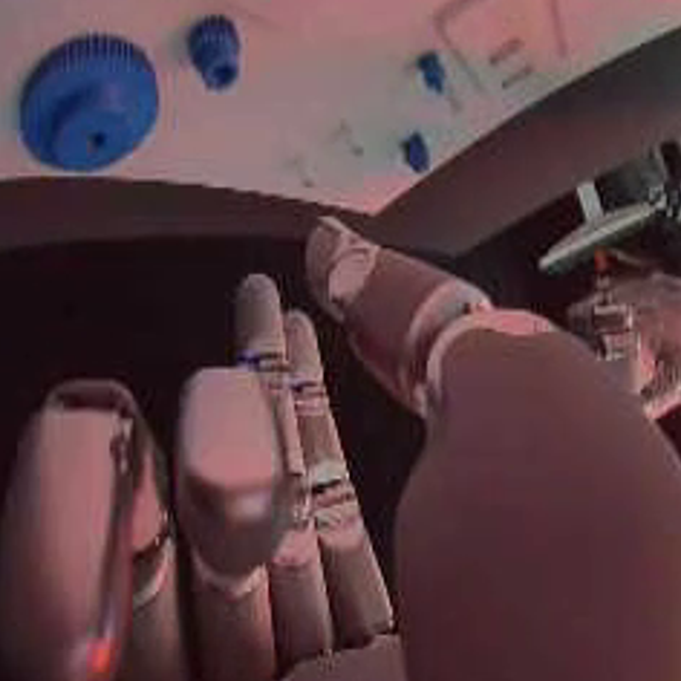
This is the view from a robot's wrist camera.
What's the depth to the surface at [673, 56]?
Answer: approx. 25.5cm
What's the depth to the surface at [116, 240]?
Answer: approx. 26.1cm
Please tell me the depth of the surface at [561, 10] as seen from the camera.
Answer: approx. 19.1cm
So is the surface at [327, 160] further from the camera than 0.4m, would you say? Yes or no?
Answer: no
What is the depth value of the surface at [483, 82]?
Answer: approx. 24.6cm
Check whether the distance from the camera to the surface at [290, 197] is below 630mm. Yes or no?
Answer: yes
